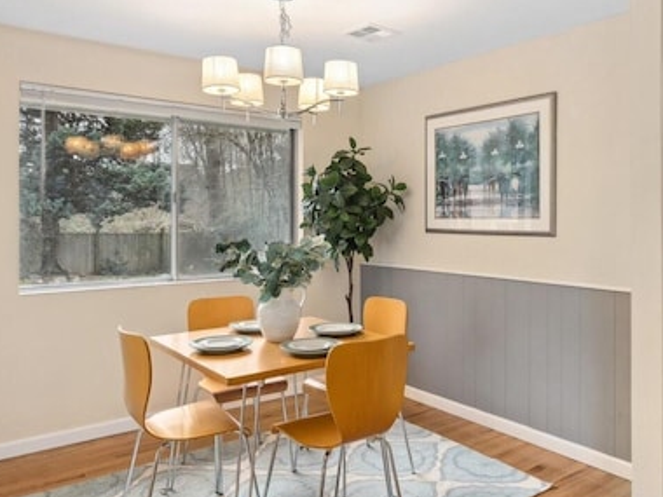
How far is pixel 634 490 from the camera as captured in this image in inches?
87.8

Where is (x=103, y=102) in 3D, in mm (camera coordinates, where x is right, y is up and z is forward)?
(-1394, 920, 3809)

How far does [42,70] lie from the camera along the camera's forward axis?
355cm

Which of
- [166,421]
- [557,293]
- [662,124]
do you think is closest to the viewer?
[662,124]

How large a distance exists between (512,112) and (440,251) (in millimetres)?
1110

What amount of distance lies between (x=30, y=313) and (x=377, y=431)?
2.27m

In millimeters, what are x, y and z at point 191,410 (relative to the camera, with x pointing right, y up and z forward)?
(-611, -718, 2769)

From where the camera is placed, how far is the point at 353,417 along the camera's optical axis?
7.41 ft

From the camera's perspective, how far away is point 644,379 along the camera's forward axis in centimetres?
216

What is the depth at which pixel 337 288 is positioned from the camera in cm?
474

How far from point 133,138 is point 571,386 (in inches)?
122

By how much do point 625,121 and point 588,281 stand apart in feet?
2.91

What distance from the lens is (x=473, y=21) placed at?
10.0 feet

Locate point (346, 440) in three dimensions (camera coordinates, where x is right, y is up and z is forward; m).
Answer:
(0.07, -0.73, 2.29)

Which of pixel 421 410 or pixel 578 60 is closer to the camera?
pixel 578 60

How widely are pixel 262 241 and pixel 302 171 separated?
2.01 ft

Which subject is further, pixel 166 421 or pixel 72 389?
pixel 72 389

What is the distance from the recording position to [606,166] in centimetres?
297

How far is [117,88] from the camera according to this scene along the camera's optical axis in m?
3.77

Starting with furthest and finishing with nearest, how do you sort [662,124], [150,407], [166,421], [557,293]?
[150,407], [557,293], [166,421], [662,124]

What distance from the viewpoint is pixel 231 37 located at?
3462 millimetres

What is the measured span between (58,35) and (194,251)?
1.54 meters
